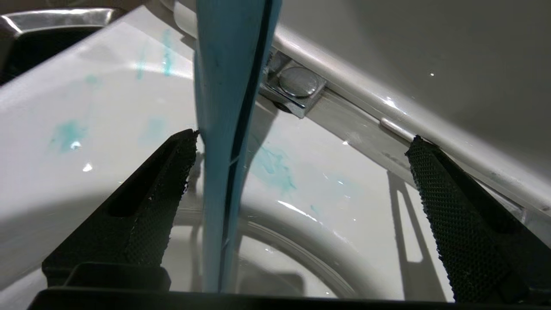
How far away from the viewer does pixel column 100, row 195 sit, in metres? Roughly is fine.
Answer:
0.13
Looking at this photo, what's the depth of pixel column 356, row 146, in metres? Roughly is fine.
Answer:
0.15
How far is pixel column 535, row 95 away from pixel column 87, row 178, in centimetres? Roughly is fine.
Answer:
18
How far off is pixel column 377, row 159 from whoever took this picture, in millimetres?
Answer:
147
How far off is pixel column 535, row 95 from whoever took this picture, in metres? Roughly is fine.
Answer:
0.09
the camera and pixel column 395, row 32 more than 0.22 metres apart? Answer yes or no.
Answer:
No.
